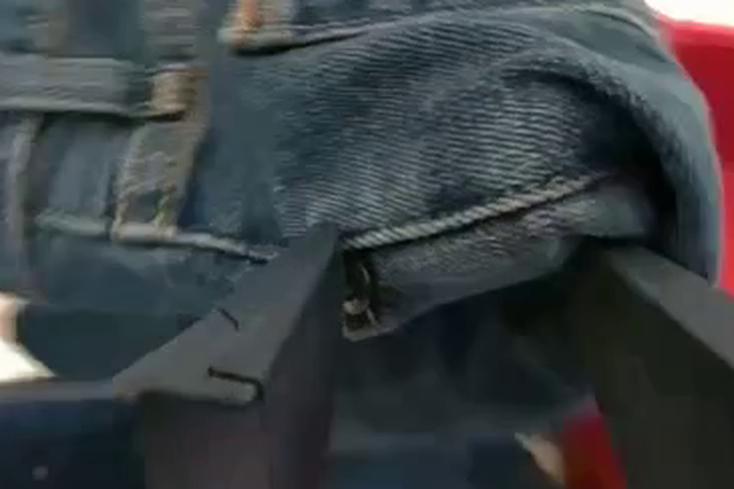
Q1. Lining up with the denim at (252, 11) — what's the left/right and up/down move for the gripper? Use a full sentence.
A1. Relative to where the gripper currently aims, the denim at (252, 11) lies 0.036 m left and 0.039 m up.

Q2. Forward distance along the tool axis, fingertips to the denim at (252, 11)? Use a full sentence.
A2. For the fingertips to be even with the denim at (252, 11), the arm must advance 0.019 m.

